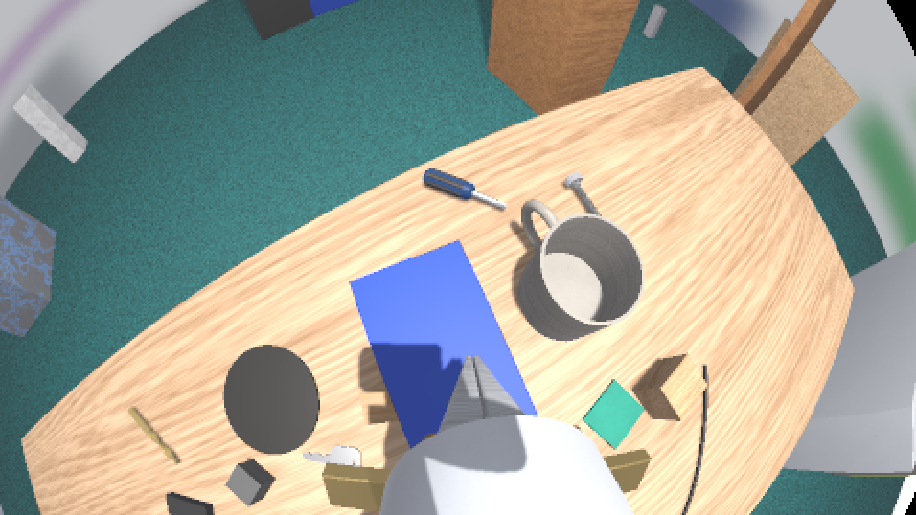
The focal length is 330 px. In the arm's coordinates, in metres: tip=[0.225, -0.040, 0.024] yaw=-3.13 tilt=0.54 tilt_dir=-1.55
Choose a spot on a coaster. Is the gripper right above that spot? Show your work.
Coaster: pixel (271, 399)
Where the gripper would land: (465, 365)
Gap right in the picture: about -0.170 m
Gap up in the picture: about -0.037 m
Picture right, in the arm's axes = (cos(yaw), sin(yaw)) = (cos(-3.13), sin(-3.13)) = (-1.000, -0.012)
Picture up, in the arm's axes = (-sin(yaw), cos(yaw)) = (0.012, -1.000)
Move = gap right * picture right + gap up * picture up = -0.170 * (-1.000, -0.012) + (-0.037) * (0.012, -1.000) = (0.170, 0.039) m
Goal = tip + move = (0.225, -0.040) + (0.170, 0.039) = (0.395, -0.001) m
Distance to move = sqrt(0.170^2 + 0.039^2) = 0.174 m
Lined up (within 0.02 m)? 0.174 >= 0.02, so no
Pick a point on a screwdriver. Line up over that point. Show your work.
Screwdriver: pixel (457, 186)
Where the gripper would land: (465, 365)
Gap right in the picture: about -0.002 m
Gap up in the picture: about 0.170 m
Picture right, in the arm's axes = (cos(yaw), sin(yaw)) = (cos(-3.13), sin(-3.13)) = (-1.000, -0.012)
Picture up, in the arm's axes = (-sin(yaw), cos(yaw)) = (0.012, -1.000)
Move = gap right * picture right + gap up * picture up = -0.002 * (-1.000, -0.012) + 0.170 * (0.012, -1.000) = (0.004, -0.170) m
Goal = tip + move = (0.225, -0.040) + (0.004, -0.170) = (0.229, -0.210) m
Distance to move = sqrt(0.004^2 + (-0.170)^2) = 0.170 m
Lined up before moving (within 0.02 m)? 0.170 >= 0.02, so no
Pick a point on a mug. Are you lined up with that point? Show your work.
Mug: pixel (577, 274)
Where the gripper would land: (465, 365)
Gap right in the picture: about 0.113 m
Gap up in the picture: about 0.086 m
Picture right, in the arm's axes = (cos(yaw), sin(yaw)) = (cos(-3.13), sin(-3.13)) = (-1.000, -0.012)
Picture up, in the arm's axes = (-sin(yaw), cos(yaw)) = (0.012, -1.000)
Move = gap right * picture right + gap up * picture up = 0.113 * (-1.000, -0.012) + 0.086 * (0.012, -1.000) = (-0.112, -0.087) m
Goal = tip + move = (0.225, -0.040) + (-0.112, -0.087) = (0.113, -0.127) m
Distance to move = sqrt((-0.112)^2 + (-0.087)^2) = 0.142 m
Lined up (within 0.02 m)? 0.142 >= 0.02, so no
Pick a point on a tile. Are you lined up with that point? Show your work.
Tile: pixel (614, 414)
Where the gripper would land: (465, 365)
Gap right in the picture: about 0.141 m
Gap up in the picture: about -0.048 m
Picture right, in the arm's axes = (cos(yaw), sin(yaw)) = (cos(-3.13), sin(-3.13)) = (-1.000, -0.012)
Picture up, in the arm's axes = (-sin(yaw), cos(yaw)) = (0.012, -1.000)
Move = gap right * picture right + gap up * picture up = 0.141 * (-1.000, -0.012) + (-0.048) * (0.012, -1.000) = (-0.142, 0.046) m
Goal = tip + move = (0.225, -0.040) + (-0.142, 0.046) = (0.083, 0.006) m
Distance to move = sqrt((-0.142)^2 + 0.046^2) = 0.149 m
Lined up (within 0.02 m)? 0.149 >= 0.02, so no
